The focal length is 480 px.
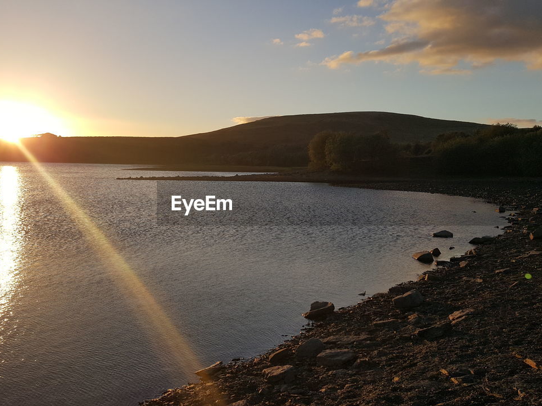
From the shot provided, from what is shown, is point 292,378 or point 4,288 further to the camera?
point 4,288

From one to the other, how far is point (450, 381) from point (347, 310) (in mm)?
6274

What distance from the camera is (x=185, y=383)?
413 inches

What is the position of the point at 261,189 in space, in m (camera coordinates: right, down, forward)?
(-1.62, -2.16, 77.61)

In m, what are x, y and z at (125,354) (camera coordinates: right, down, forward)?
(-3.71, 3.87, 12.04)

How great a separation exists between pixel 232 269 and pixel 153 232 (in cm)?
1322

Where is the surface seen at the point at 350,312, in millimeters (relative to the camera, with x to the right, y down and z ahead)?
(2463, 3371, 14694)

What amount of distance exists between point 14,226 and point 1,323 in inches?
943

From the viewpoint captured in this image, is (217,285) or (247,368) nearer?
(247,368)

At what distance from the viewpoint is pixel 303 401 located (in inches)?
352

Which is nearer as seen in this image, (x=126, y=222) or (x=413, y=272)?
(x=413, y=272)

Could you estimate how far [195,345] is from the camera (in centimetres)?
1274

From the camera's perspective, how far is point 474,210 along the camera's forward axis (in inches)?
1783

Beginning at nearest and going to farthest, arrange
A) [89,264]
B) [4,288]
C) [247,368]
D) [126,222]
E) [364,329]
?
[247,368], [364,329], [4,288], [89,264], [126,222]

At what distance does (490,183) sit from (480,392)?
252 ft

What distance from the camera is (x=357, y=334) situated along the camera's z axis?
12590 mm

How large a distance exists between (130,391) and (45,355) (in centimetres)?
323

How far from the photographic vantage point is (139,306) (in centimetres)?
1613

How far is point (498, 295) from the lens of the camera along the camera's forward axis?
14764 millimetres

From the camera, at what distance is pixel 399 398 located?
329 inches

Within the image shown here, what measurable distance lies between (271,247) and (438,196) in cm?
4292

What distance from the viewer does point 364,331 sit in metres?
12.8

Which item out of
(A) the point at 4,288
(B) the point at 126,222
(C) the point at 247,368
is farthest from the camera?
(B) the point at 126,222
